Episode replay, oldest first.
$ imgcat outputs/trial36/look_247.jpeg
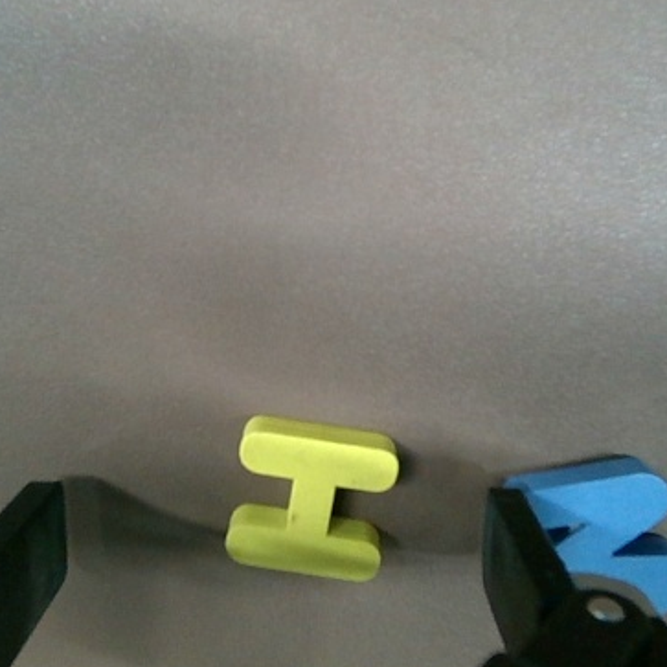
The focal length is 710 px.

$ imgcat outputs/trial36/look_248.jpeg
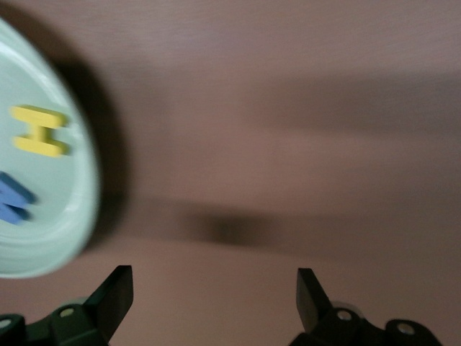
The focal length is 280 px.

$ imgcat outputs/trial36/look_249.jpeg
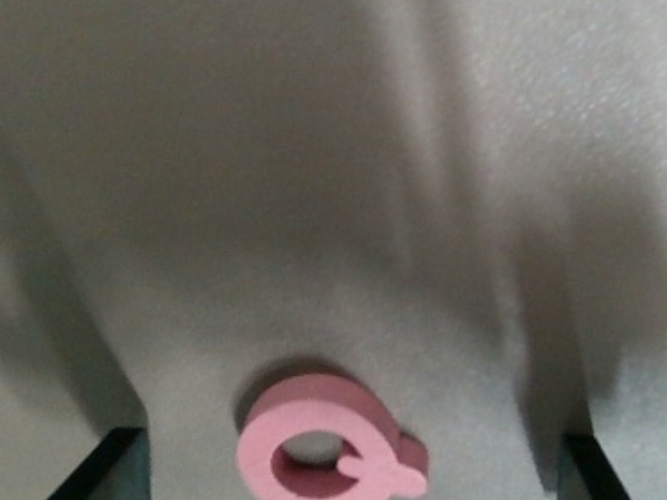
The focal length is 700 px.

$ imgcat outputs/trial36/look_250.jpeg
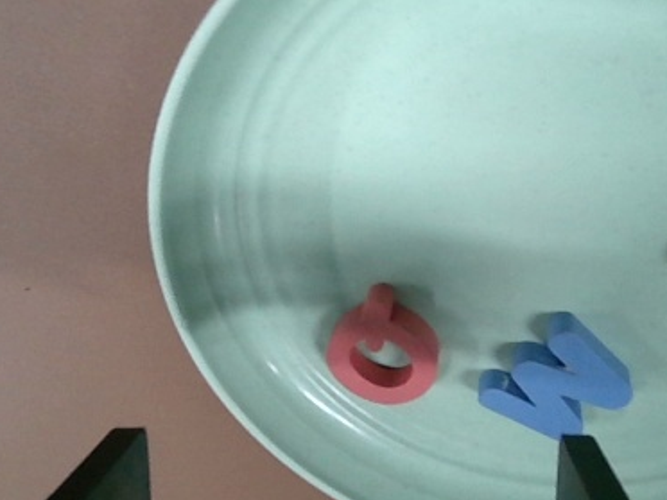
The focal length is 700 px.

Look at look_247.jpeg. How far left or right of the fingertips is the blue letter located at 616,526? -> It comes to 71 mm right.
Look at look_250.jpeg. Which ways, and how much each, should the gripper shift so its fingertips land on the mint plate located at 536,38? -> Estimate: 41 mm right, 100 mm up and 0 mm back.
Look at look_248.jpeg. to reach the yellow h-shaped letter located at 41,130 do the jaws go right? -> no
